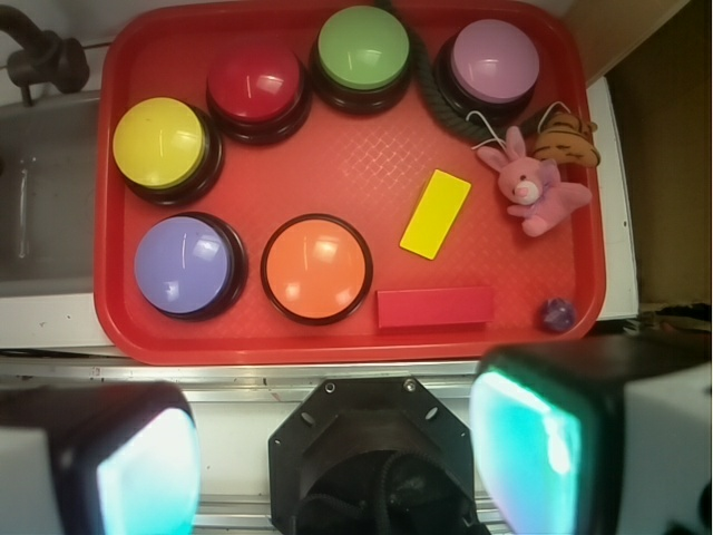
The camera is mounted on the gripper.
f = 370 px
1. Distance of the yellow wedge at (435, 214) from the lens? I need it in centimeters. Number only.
28.4
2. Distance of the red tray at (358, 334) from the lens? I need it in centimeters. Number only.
29.1
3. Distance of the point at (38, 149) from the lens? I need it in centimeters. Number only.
30.0
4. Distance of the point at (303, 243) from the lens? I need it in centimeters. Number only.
26.7
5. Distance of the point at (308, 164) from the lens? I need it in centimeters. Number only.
30.0
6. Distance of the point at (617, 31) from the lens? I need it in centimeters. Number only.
24.4
